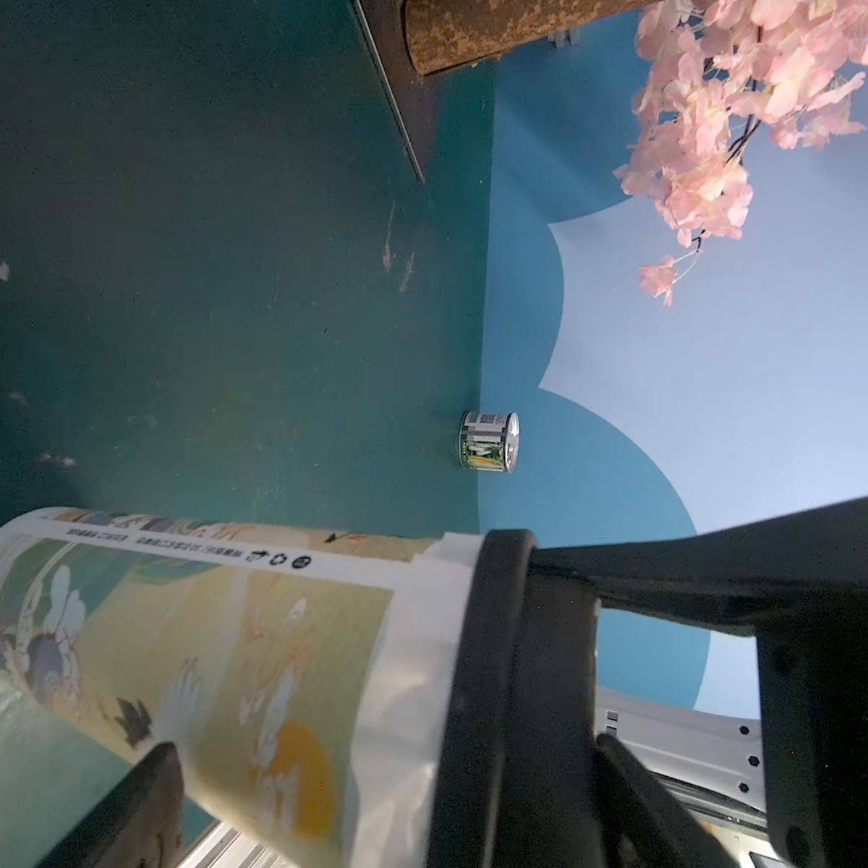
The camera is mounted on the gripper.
Query: In the image from the wrist camera, what shift lines the gripper up on the brown trunk, in millimetres?
Result: right 53; up 185
Query: Tell me how much farther the gripper must advance to line up with the brown trunk. In millimetres, please.
Result: 385
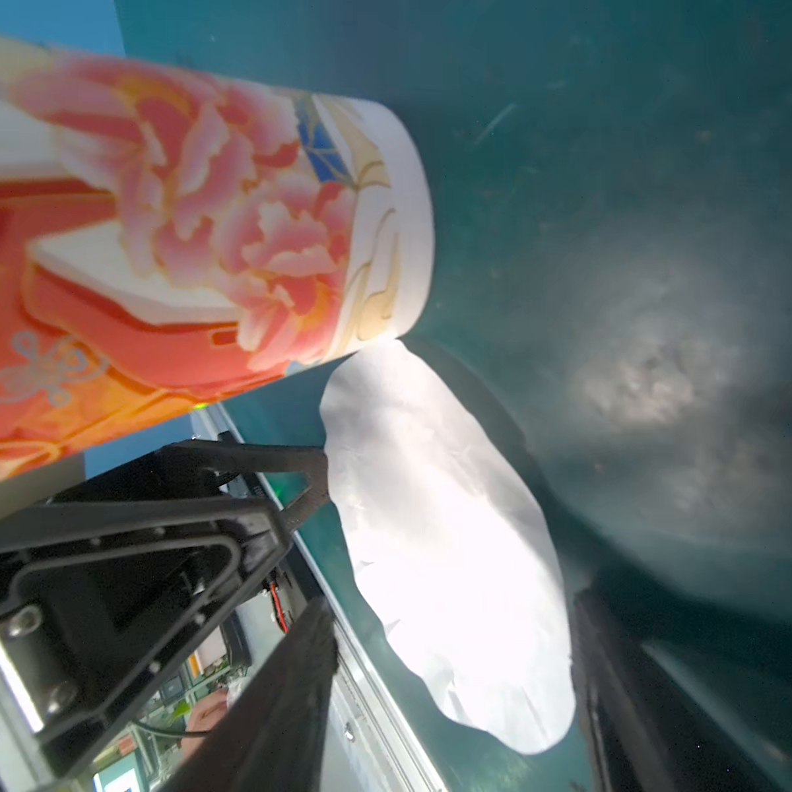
Query: Tell me how much farther the gripper must advance to line up with the paper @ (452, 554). In millimetres, please.
Result: 27
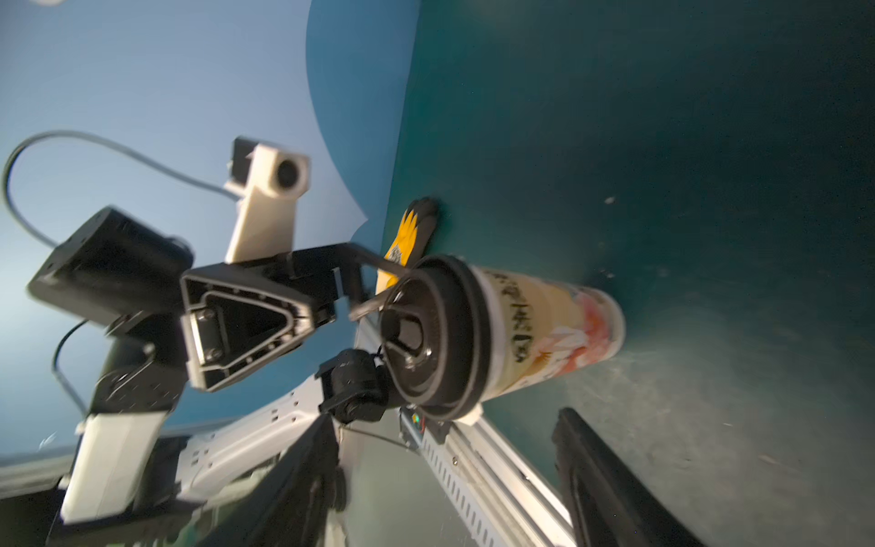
Query: Tell me how much farther the gripper must advance to line up with the black lid. In millimetres, please.
Result: 73
